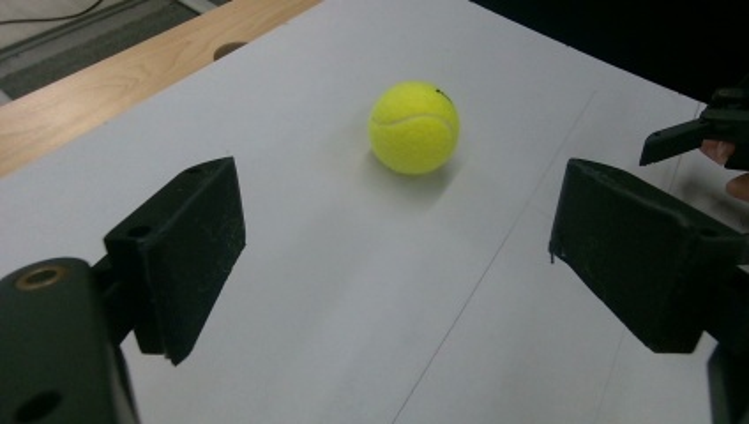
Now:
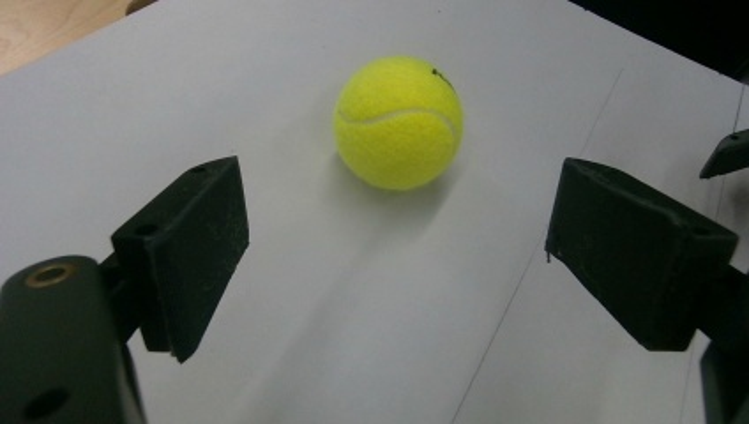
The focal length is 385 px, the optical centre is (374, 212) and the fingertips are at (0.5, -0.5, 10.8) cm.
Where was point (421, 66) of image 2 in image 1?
[428, 86]
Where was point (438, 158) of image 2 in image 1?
[441, 148]
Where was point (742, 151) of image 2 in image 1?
[665, 142]
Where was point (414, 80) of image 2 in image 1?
[423, 95]
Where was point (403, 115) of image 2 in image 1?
[416, 119]
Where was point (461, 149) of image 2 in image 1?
[460, 144]
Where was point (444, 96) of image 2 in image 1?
[444, 106]
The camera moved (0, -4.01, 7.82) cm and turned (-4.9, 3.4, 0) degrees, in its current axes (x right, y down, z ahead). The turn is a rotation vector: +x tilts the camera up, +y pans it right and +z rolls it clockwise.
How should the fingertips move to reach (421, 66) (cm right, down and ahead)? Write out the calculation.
Same point in image 1: (428, 86)
Lens distortion: small, but the shift is too small to rely on once the turn is undone
Depth ≈ 17.9 cm
Right of the camera = (x - centre x) × depth / focal length = (421 - 374) × 17.9 / 385 = 2.2 cm
Down from the camera = (y - centre y) × depth / focal length = (66 - 212) × 17.9 / 385 = -6.8 cm
From the fingertips = (right, down, depth) - fingertips = (2.2, -6.8, 17.9) - (0.5, -0.5, 10.8) = (1.7, -6.3, 7.1) cm
Would closing now pinch that exact spot? no
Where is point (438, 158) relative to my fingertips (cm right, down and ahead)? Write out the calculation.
Same point in image 1: (441, 148)
Lens distortion: small
Corrected for the turn = (441, 148) rotated by (4.9, -3.4, 0) degrees = (419, 114)
Parallax in y = 114 - 158 = -44 px
Pixels from centre = 114 - 212 = -98 px
Depth = (focal length × move down - pixels from centre × move ahead) / parallax = (385 × (-4.01) - (-98) × 7.82) / (-44) = (-1543.85 - (-766.36)) / (-44) = -777.49 / (-44) = 17.7 cm
Right of the camera = (x - centre x) × depth / focal length = (438 - 374) × 17.7 / 385 = 2.9 cm
Down from the camera = (y - centre y) × depth / focal length = (158 - 212) × 17.7 / 385 = -2.5 cm
From the fingertips = (right, down, depth) - fingertips = (2.9, -2.5, 17.7) - (0.5, -0.5, 10.8) = (2.4, -2.0, 6.9) cm
Would closing now pinch that exact spot? no
